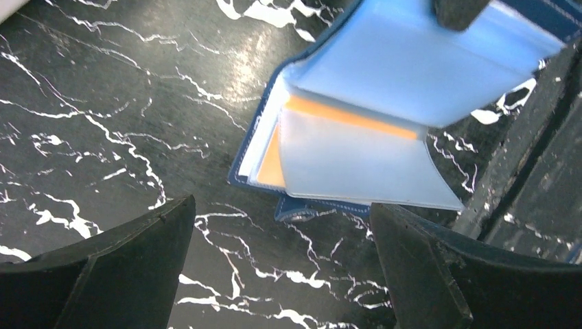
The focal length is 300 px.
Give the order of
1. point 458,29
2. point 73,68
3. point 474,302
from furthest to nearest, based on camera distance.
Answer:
1. point 73,68
2. point 458,29
3. point 474,302

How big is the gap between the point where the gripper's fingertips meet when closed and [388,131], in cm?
7.2

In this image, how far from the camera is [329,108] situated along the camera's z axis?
15.1 centimetres

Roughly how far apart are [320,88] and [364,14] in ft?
0.124

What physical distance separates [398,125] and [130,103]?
16.9cm

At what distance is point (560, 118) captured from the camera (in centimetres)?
20.7

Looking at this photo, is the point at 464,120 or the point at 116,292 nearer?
the point at 116,292

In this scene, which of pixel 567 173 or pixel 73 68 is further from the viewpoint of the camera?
pixel 567 173

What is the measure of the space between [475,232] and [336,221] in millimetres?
109

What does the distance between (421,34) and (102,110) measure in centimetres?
19.4

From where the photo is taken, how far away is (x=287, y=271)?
22.2cm

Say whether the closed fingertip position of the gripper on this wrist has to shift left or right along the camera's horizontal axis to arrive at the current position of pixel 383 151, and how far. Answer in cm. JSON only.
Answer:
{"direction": "right", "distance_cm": 5.3}

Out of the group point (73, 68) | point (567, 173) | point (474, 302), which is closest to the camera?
point (474, 302)

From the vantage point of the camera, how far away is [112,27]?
186 mm

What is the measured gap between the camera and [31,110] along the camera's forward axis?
0.195m

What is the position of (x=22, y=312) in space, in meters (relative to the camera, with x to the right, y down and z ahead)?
(-0.050, 0.028, 0.056)

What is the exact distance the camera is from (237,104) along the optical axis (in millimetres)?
197

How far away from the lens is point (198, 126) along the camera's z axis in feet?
0.654

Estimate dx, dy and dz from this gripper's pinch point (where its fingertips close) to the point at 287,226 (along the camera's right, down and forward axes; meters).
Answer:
(0.004, 0.025, 0.066)

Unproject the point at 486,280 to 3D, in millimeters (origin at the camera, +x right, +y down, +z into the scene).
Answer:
(44, 25, 64)

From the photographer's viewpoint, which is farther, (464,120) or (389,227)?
(464,120)

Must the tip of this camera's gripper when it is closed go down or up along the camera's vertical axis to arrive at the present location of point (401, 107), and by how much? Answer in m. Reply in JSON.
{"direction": "up", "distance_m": 0.046}

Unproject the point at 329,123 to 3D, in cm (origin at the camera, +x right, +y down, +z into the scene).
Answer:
(2.3, -2.2, 15.2)

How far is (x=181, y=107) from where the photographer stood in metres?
0.197

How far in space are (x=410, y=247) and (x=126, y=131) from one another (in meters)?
0.186

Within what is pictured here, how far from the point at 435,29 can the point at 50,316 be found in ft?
0.433

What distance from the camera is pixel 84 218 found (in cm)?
21.1
